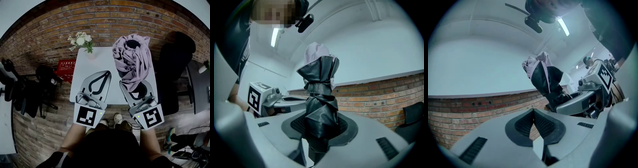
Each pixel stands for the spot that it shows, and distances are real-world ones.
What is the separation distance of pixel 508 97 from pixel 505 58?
64.1 centimetres

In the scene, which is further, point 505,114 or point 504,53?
point 504,53

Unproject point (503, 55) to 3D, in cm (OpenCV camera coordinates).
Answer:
(-52.3, -50.9, 74.4)

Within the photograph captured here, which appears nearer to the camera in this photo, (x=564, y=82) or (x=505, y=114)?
(x=505, y=114)

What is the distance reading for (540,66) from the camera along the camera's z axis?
0.12 meters

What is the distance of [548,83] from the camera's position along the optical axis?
0.12 metres

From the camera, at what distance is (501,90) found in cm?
46.5

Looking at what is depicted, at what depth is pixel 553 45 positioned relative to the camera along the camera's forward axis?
1.96m

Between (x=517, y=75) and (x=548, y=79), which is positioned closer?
(x=548, y=79)

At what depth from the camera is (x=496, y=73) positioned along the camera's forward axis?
1.695ft

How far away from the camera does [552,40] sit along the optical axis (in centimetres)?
169.0

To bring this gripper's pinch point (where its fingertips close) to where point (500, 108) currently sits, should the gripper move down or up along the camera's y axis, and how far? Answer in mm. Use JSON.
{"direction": "down", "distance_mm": 222}

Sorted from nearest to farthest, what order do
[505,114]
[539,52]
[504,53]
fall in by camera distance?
[505,114], [504,53], [539,52]

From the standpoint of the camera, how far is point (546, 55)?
0.13m

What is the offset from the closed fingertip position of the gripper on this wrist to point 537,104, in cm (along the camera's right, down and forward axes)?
(7.1, 28.6, 69.4)

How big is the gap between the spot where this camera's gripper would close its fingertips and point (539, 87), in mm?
50

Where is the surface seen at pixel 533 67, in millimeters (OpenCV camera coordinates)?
(2, -43, 127)

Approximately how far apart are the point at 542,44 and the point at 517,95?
1.99 metres

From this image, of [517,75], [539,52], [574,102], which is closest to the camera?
[574,102]

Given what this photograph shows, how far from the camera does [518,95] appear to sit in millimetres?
685

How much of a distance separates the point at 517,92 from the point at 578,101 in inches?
24.65

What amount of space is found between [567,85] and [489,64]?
3132 millimetres

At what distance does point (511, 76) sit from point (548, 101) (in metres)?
0.85

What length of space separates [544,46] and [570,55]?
1868 mm

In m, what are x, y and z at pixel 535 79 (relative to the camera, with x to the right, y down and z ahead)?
(0.007, -0.013, 0.130)

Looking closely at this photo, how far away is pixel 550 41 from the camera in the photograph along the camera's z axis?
1.54 m

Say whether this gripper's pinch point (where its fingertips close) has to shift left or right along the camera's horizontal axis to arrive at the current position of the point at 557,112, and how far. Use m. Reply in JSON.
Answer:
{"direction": "right", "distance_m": 0.051}
